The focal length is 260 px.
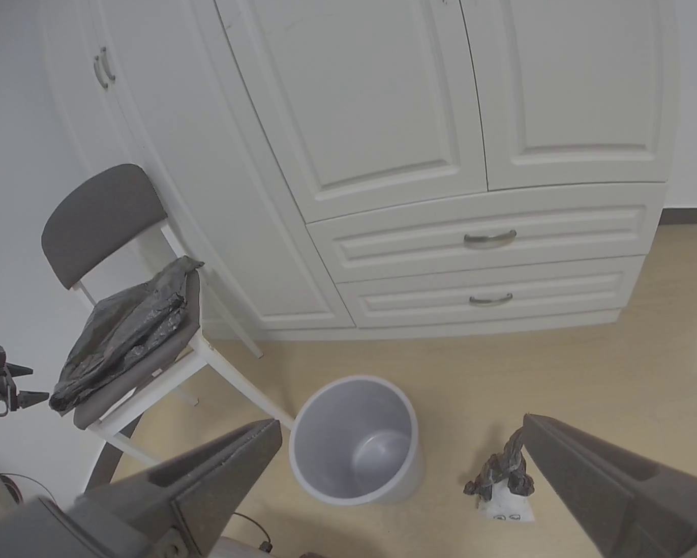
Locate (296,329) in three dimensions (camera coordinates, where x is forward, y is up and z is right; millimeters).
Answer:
(923, -176, -187)

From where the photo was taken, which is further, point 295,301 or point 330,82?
point 295,301

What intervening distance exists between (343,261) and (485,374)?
1.553 feet

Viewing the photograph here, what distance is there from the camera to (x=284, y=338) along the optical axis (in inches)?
38.35

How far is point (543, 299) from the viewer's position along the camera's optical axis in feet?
1.798

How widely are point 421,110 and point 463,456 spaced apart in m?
0.700

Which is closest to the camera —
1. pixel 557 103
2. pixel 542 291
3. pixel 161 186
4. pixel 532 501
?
pixel 557 103

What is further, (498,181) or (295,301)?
(295,301)

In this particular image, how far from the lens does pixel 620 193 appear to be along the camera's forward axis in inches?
12.93

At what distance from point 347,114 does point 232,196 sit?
0.344 meters

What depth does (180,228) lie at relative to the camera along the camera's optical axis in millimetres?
737

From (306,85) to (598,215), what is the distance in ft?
2.014

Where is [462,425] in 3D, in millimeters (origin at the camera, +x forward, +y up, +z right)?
(529, -348, 260)

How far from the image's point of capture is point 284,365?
904mm

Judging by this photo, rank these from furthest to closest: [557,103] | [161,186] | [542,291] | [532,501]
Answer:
1. [161,186]
2. [542,291]
3. [532,501]
4. [557,103]

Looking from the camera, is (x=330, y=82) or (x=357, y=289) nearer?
(x=330, y=82)

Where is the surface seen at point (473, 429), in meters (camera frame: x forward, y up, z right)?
(0.512, -0.351, 0.280)

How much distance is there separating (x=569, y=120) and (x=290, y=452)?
2.441 ft

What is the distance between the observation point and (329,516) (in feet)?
1.559

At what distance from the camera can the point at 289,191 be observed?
564mm

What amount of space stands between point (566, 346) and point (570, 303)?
0.129 m

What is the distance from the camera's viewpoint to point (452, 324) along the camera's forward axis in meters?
0.698

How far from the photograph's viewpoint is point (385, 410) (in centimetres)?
51.2
